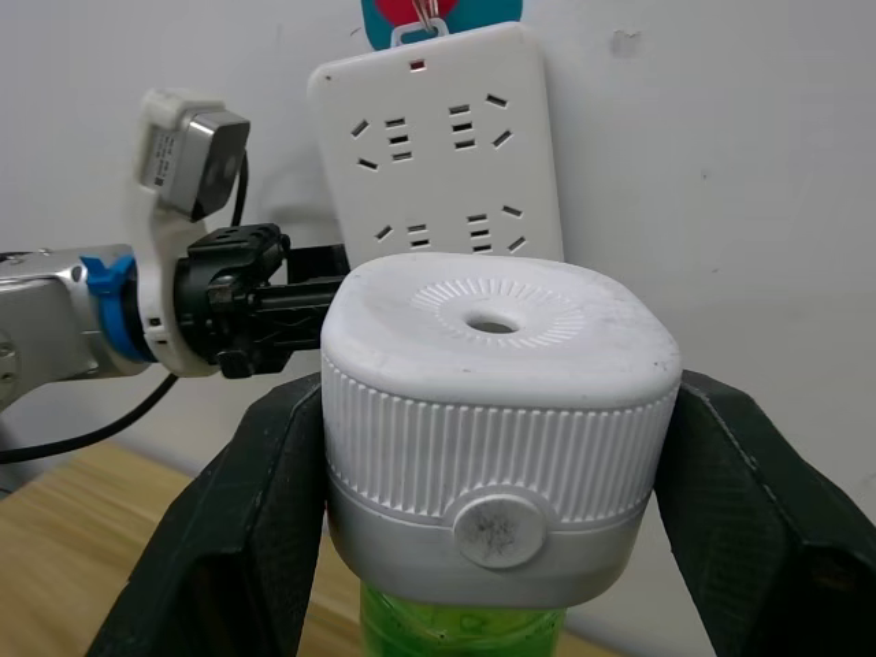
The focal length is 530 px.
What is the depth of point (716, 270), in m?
0.217
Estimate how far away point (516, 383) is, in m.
0.069
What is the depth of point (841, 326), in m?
0.206
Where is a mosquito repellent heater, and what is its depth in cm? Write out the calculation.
Location: (493, 355)
Endpoints: (326, 455), (660, 455)
Size in the image = 660 - 326 = 334 px
Actual size: about 5.0 cm
Depth = focal length * actual size / size in the image = 530 * 5.0 / 334 = 7.9 cm
